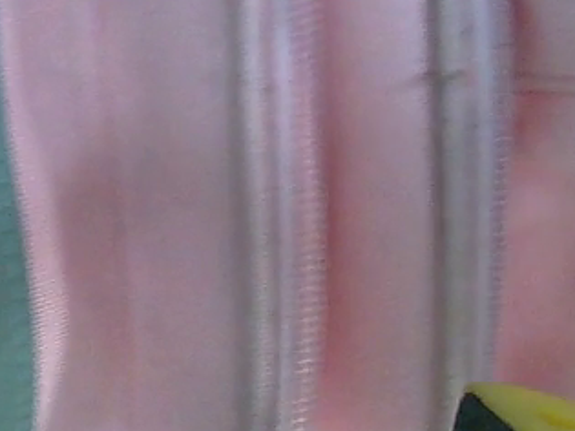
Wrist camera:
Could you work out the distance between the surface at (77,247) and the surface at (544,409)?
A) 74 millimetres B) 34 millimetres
A)
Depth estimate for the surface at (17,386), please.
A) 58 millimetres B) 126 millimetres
B)
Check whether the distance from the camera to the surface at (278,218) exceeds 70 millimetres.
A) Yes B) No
A)
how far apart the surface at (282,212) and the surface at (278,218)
1 millimetre
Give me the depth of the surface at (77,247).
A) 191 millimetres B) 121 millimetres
B)
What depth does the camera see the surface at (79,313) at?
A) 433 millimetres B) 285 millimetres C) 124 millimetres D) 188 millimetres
C)
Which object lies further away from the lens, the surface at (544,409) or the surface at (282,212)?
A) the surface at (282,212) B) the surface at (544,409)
A)
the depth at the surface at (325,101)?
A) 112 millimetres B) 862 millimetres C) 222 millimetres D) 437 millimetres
A)
